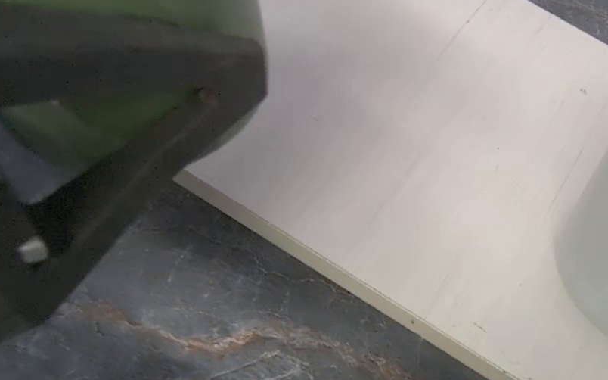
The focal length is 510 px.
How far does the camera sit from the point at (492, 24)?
28.3 cm
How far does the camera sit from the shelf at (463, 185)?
22.5 cm
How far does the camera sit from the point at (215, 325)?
27.0 cm
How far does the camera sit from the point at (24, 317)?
10.8 cm
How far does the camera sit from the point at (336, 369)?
25.0 cm
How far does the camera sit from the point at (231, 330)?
26.7 cm
